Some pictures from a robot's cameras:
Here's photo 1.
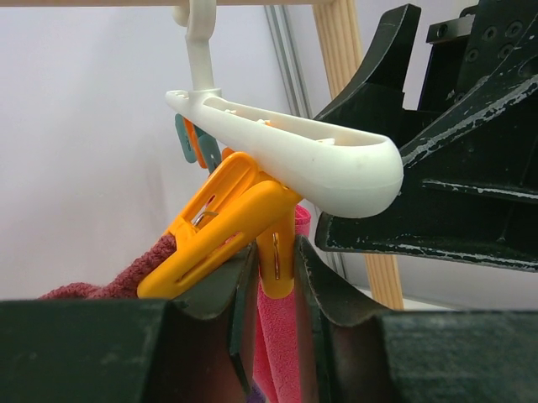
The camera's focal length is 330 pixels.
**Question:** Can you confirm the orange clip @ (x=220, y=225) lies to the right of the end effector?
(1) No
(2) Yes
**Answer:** 1

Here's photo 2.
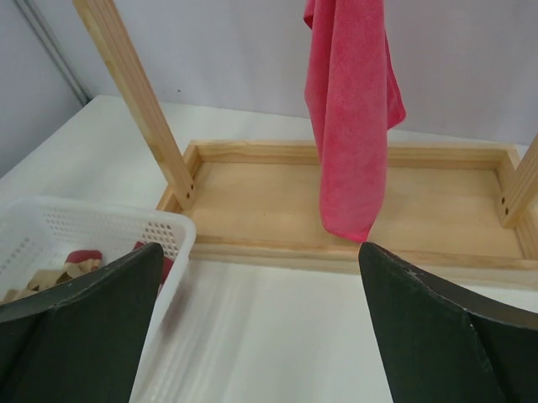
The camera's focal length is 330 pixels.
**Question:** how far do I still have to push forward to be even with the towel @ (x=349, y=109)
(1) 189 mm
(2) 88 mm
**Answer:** 1

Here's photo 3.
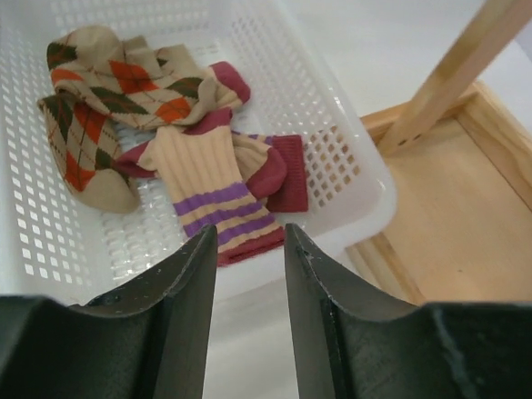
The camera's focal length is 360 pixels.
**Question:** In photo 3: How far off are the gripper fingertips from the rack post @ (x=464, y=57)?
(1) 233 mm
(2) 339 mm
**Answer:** 1

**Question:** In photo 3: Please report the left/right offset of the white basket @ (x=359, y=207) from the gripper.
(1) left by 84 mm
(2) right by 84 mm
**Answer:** 2

